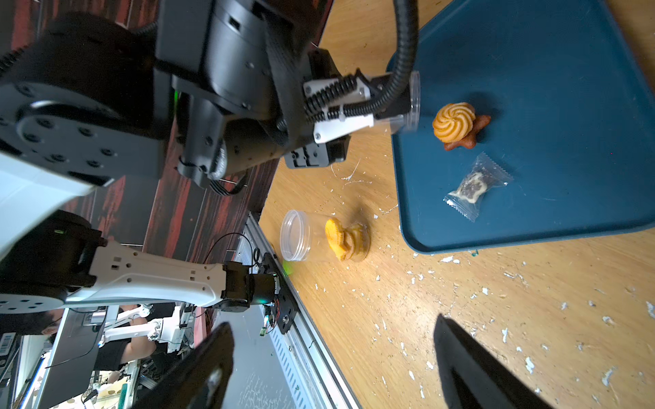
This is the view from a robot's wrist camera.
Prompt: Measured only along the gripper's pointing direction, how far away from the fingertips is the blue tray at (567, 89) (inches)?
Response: The blue tray is 6.7 in ahead.

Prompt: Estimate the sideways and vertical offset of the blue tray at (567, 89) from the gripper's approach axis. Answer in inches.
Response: The gripper should go 8.4 in right and 3.2 in up.

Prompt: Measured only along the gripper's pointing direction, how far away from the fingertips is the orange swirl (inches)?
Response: The orange swirl is 7.3 in ahead.

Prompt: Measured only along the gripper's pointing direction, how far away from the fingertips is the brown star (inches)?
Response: The brown star is 7.6 in ahead.

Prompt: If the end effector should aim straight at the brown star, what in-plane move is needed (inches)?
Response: Slide 6.2 in right and 1.7 in up.

